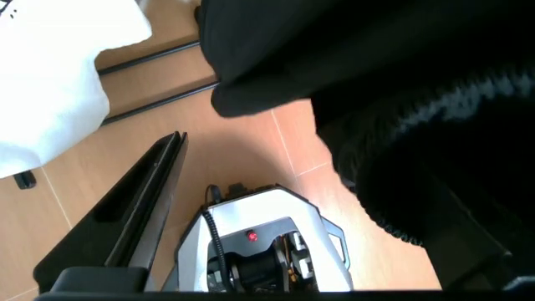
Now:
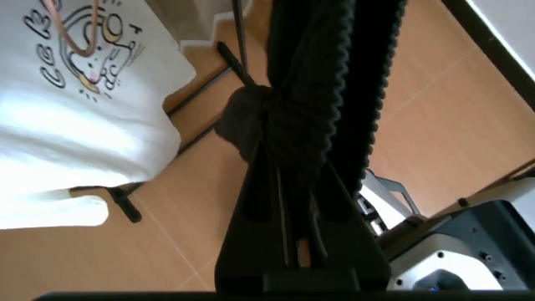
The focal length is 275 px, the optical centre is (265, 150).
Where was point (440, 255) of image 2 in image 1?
out of view
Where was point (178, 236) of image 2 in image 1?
[78, 216]
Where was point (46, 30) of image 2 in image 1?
out of view
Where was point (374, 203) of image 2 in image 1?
[308, 241]
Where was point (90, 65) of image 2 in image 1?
out of view
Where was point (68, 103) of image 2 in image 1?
out of view
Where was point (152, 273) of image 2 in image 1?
[29, 253]
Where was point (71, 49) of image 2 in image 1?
out of view
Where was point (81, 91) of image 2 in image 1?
out of view
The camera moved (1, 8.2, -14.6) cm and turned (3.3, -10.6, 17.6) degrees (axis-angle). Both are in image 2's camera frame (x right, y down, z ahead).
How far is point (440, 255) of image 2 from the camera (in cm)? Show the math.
Same point in image 1: out of view, so can't triangulate
Depth by eye ≈ 32.5 cm
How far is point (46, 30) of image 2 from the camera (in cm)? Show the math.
Same point in image 1: out of view, so can't triangulate
Depth by eye ≈ 37.6 cm
